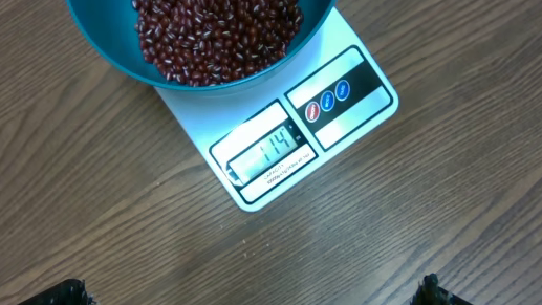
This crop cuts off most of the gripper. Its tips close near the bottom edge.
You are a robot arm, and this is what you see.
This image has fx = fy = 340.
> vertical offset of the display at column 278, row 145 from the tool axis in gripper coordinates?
0.9 inches down
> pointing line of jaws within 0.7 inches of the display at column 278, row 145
no
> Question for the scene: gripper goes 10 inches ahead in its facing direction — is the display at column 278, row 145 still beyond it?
no
